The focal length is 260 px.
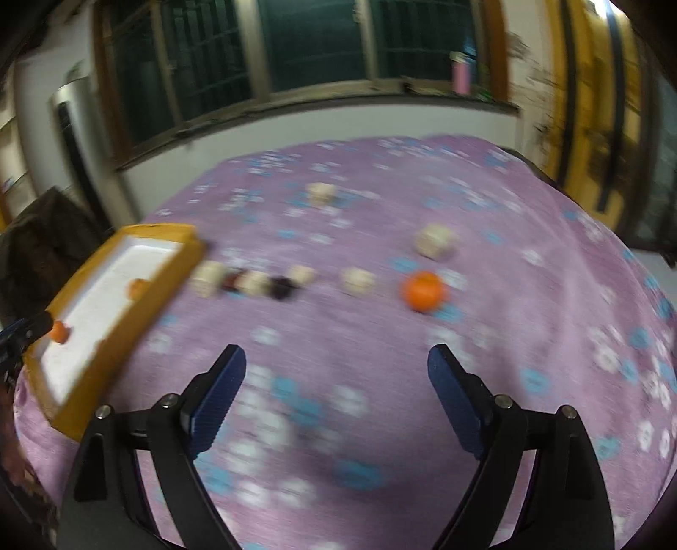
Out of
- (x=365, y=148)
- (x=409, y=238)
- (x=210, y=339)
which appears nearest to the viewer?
(x=210, y=339)

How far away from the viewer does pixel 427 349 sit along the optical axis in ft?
0.59

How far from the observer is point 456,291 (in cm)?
21.5

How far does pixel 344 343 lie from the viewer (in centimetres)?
19.4

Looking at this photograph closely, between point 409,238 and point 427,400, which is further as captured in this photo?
point 409,238

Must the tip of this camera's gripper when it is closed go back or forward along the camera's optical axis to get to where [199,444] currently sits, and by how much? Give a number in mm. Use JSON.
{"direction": "back", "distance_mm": 69}

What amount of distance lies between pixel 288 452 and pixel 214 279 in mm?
176

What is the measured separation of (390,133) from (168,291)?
1224 mm

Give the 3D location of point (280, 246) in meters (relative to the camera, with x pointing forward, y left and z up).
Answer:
(0.301, 0.065, 0.039)

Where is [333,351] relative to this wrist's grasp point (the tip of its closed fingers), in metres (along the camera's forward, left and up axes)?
(0.060, 0.003, -0.018)

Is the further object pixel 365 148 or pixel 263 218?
pixel 365 148

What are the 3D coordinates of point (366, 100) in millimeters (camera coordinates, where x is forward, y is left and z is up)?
(1026, -148, 854)

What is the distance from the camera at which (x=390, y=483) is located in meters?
0.11

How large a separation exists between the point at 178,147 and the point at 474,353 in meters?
1.77

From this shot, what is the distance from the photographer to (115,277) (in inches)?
12.00

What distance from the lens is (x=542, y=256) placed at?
214 millimetres

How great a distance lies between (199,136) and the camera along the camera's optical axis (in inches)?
47.76

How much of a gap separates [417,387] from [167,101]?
199.1 cm

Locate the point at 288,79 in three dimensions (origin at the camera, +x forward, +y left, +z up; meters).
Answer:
(1.099, 0.259, 1.094)

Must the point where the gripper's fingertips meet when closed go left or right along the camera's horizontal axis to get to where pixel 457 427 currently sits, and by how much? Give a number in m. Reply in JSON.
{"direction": "right", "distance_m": 0.041}

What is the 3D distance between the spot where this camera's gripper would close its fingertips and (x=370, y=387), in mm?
56

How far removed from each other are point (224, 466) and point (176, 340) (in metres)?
0.13

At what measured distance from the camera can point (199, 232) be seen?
1.211 ft

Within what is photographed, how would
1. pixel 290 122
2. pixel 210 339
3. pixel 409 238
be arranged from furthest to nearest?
1. pixel 290 122
2. pixel 409 238
3. pixel 210 339

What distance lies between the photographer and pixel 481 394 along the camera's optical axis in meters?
0.07

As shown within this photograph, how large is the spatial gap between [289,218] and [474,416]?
33.1 centimetres

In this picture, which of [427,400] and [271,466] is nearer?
[271,466]
